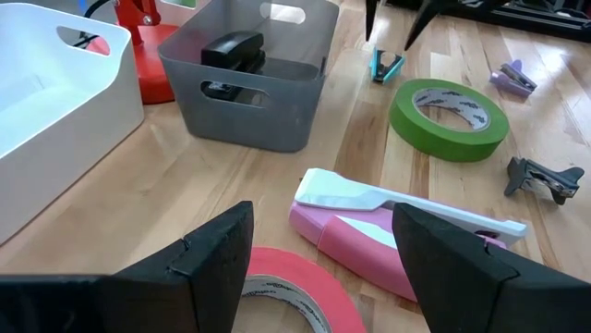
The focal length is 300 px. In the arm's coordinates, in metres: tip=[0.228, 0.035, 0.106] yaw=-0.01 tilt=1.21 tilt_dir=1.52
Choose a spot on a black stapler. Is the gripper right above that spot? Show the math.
Black stapler: pixel (233, 50)
Spot straight below the gripper: below the picture
Gap right in the picture ≈ -0.076 m
Gap up in the picture ≈ 0.245 m
Picture right, in the arm's axes = (cos(yaw), sin(yaw)) = (cos(-0.01), sin(-0.01)) = (1.000, -0.010)
Picture up, in the arm's axes = (-sin(yaw), cos(yaw)) = (0.010, 1.000)
Move = gap right · picture right + gap up · picture up = -0.076 · (1.000, -0.010) + 0.245 · (0.010, 1.000) = (-0.074, 0.246) m
New position = tip + move = (0.228, 0.035) + (-0.074, 0.246) = (0.154, 0.281) m
Length of the move = √((-0.074)² + 0.246²) = 0.257 m
Lined up (within 0.02 m)? 0.257 ≥ 0.02, so no
